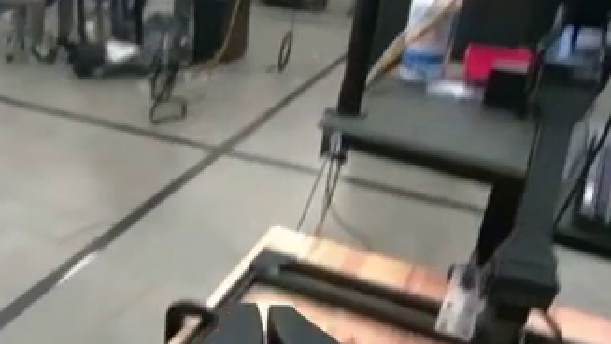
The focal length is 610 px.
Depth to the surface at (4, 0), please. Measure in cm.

411.6 cm

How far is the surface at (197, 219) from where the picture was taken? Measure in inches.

105.1 in

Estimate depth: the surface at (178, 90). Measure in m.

4.083 m

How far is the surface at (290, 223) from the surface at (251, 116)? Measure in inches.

48.5 in

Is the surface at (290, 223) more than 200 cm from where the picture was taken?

Yes

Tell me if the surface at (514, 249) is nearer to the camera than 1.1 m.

Yes

